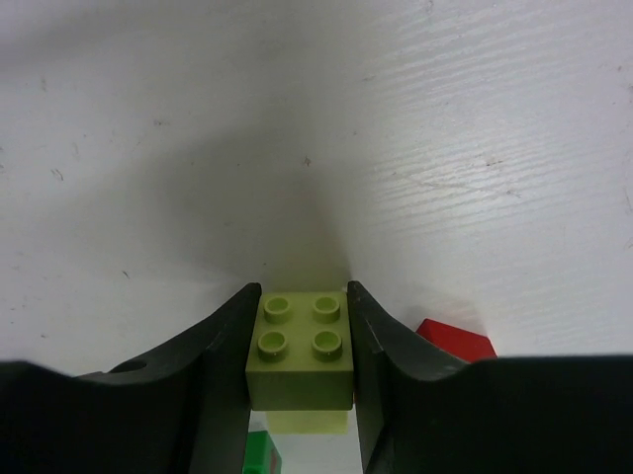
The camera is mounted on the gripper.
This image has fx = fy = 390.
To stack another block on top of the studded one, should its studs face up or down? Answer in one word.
Up
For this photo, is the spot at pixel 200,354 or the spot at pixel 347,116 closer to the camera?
The spot at pixel 200,354
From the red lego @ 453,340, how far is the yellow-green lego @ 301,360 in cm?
8 cm
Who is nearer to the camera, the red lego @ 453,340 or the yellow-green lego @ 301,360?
The yellow-green lego
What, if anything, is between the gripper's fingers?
The gripper is holding a yellow-green block with four studs on top.
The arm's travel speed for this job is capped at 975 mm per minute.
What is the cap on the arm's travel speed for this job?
The travel speed is capped at 975 mm per minute.
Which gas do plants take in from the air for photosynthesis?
Plants take in carbon dioxide for photosynthesis.
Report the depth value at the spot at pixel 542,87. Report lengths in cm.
11 cm
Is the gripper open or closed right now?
The gripper is closed on an object.
